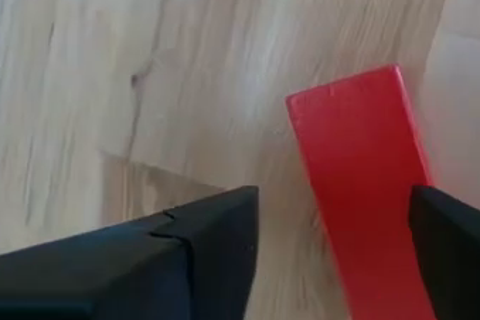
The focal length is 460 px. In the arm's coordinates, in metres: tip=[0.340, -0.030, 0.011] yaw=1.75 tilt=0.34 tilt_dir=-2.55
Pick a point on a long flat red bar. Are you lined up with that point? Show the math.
Long flat red bar: pixel (373, 208)
Spot straight below the gripper: (335, 205)
Error right in the picture ≈ 0.009 m
Error up in the picture ≈ -0.001 m
Picture right, in the arm's axes = (cos(yaw), sin(yaw)) = (cos(1.75), sin(1.75)) = (-0.178, 0.984)
Picture up, in the arm's axes = (-sin(yaw), cos(yaw)) = (-0.984, -0.178)
Move = error right × picture right + error up × picture up = 0.009 × (-0.178, 0.984) + (-0.001) × (-0.984, -0.178) = (-0.001, 0.009) m
Target = tip + move = (0.340, -0.030) + (-0.001, 0.009) = (0.339, -0.021) m
Length of the move = √((-0.001)² + 0.009²) = 0.009 m
Lined up (within 0.02 m)? 0.009 < 0.02, so yes
